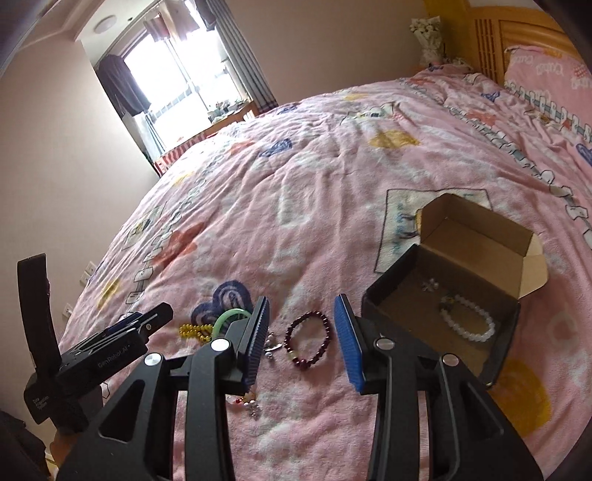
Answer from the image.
<question>Report the depth value at pixel x=147, y=120. No need to be exact. Tell me briefly.</question>
<answer>I'd estimate 223 centimeters.</answer>
<question>Is pixel x=206, y=178 nearer the camera than pixel x=285, y=255, or is it the reverse? Tell me briefly.</question>
<answer>That would be pixel x=285, y=255.</answer>
<question>Would pixel x=195, y=147 be more than 61 centimeters from the camera in this shot?</question>
<answer>yes</answer>
<question>From the camera's point of view, is pixel x=244, y=350 or pixel x=188, y=155 farther away? Tell me briefly.</question>
<answer>I'd go with pixel x=188, y=155.</answer>
<question>distance camera pixel x=432, y=329
No need to be exact. Tell me briefly.</question>
<answer>I'd estimate 19 centimeters.</answer>
